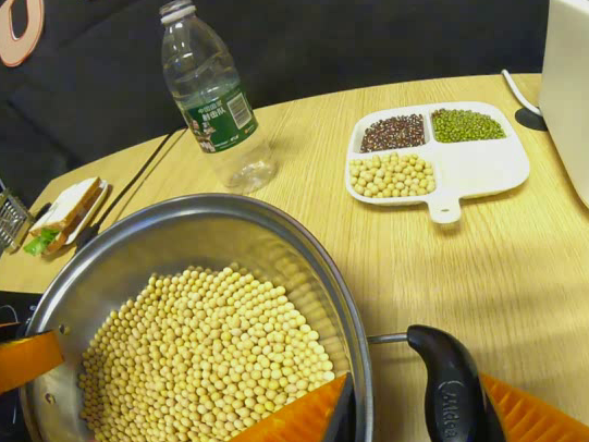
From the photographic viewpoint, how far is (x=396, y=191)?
25.0 centimetres

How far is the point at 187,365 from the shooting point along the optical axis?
0.673 ft

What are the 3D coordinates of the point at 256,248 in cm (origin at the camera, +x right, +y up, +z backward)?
(-2.3, -1.8, -20.9)

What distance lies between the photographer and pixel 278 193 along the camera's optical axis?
32.6 cm

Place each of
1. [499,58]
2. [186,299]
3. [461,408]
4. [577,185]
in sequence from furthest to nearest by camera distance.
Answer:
[499,58]
[186,299]
[577,185]
[461,408]

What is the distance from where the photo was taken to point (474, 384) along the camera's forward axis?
3.83 inches

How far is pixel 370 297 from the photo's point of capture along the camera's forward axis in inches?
8.18

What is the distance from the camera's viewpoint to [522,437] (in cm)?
6.6

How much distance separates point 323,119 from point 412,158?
175 mm

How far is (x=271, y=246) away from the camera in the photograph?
0.195 metres

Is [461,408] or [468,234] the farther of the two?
[468,234]

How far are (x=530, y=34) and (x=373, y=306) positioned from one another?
0.477 metres

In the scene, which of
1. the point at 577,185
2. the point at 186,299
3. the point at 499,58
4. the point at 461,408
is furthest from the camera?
the point at 499,58

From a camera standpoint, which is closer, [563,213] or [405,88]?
[563,213]

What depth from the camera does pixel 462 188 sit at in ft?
0.740

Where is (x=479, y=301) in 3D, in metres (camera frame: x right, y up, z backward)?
(0.105, -0.054, -0.176)

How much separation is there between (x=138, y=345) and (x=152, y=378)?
0.034 m

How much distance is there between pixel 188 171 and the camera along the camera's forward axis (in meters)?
0.433

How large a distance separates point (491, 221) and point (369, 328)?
119 mm

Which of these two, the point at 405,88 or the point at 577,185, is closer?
the point at 577,185

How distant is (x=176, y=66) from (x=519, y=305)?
1.069 ft

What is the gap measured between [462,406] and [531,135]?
28.6 centimetres

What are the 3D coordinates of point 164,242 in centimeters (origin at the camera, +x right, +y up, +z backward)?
(-9.6, -1.6, -24.1)
